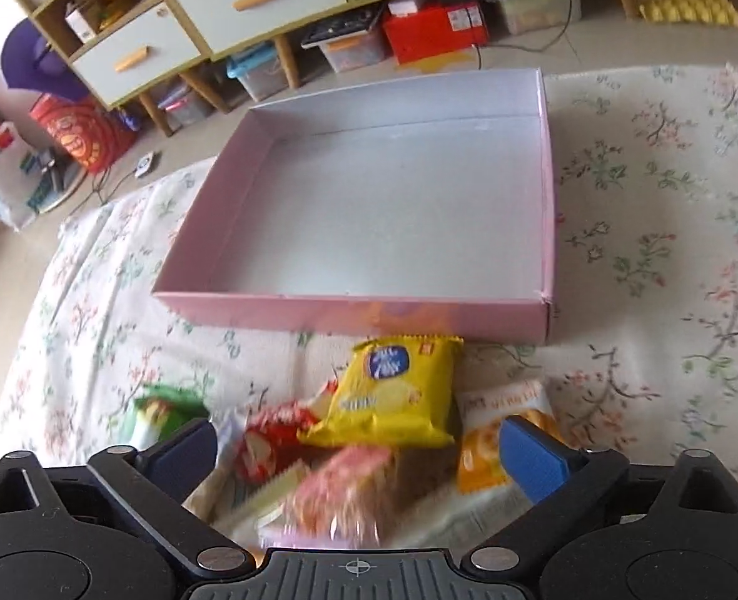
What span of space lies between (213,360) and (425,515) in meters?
0.19

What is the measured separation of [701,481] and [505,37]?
1.10m

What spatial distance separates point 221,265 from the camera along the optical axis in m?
0.35

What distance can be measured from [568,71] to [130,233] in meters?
0.85

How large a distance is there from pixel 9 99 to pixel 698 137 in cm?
202.5

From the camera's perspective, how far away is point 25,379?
0.39 metres

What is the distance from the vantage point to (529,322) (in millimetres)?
213

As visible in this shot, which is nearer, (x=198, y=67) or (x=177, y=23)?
(x=177, y=23)

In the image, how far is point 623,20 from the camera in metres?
0.84

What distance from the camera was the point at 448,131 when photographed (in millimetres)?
340

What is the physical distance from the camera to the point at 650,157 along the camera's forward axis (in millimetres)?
268

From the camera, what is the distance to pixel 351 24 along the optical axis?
0.94m

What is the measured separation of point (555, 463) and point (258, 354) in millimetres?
228

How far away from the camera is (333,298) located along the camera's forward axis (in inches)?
9.49

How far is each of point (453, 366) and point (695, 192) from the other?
7.73 inches

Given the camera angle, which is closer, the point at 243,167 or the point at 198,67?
the point at 243,167

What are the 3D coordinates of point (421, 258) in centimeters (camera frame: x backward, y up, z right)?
(-29.0, 2.6, 3.3)

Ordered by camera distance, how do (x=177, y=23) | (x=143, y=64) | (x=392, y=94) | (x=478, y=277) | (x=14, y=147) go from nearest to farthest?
(x=478, y=277) → (x=392, y=94) → (x=177, y=23) → (x=143, y=64) → (x=14, y=147)

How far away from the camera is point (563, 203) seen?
276 millimetres

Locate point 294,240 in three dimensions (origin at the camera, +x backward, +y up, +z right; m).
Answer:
(-0.336, 0.043, -0.054)

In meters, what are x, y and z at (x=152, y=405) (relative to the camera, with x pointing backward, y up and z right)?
(-0.245, -0.061, -0.125)

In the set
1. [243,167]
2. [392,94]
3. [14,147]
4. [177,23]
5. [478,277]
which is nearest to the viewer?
[478,277]
